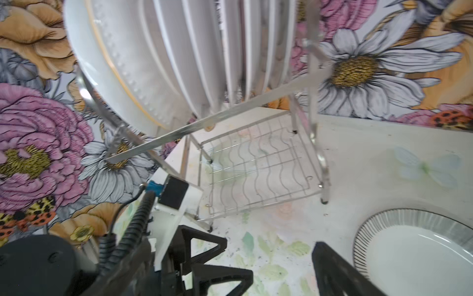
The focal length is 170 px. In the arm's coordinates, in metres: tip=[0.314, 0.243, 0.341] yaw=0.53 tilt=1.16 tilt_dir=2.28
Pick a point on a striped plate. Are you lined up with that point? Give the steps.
Striped plate: pixel (414, 253)
Going straight down, the gripper lands at: (292, 282)
Offset right in the picture ≈ 0.224 m
Offset up in the picture ≈ 0.040 m
Picture right, in the arm's axes = (cos(yaw), sin(yaw)) = (cos(0.53), sin(0.53)) = (0.863, 0.506)
Picture up, in the arm's axes = (-sin(yaw), cos(yaw)) = (-0.506, 0.863)
Move = offset right * picture right + offset up * picture up = 0.224 * (0.863, 0.506) + 0.040 * (-0.506, 0.863) = (0.173, 0.148) m
Target = tip + move = (0.314, 0.243) + (0.173, 0.148) = (0.487, 0.391) m
Distance to move = sqrt(0.173^2 + 0.148^2) = 0.228 m
Lined up (within 0.02 m)? 0.228 >= 0.02, so no
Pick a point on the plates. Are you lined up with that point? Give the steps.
Plates: pixel (179, 64)
Going straight down, the gripper lands at: (292, 282)
Offset right in the picture ≈ -0.046 m
Offset up in the picture ≈ 0.158 m
Picture right, in the arm's axes = (cos(yaw), sin(yaw)) = (cos(0.53), sin(0.53)) = (0.863, 0.506)
Picture up, in the arm's axes = (-sin(yaw), cos(yaw)) = (-0.506, 0.863)
Move = offset right * picture right + offset up * picture up = -0.046 * (0.863, 0.506) + 0.158 * (-0.506, 0.863) = (-0.120, 0.113) m
Target = tip + move = (0.314, 0.243) + (-0.120, 0.113) = (0.194, 0.356) m
Distance to move = sqrt((-0.120)^2 + 0.113^2) = 0.165 m
Lined up (within 0.02 m)? 0.165 >= 0.02, so no
